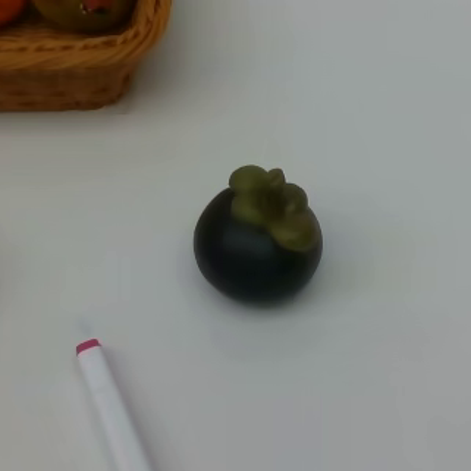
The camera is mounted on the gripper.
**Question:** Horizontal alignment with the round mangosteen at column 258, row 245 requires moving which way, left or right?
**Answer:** Right

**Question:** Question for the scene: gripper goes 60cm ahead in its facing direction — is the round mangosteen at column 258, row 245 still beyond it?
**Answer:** No

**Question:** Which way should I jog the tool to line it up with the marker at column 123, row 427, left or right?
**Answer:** Left

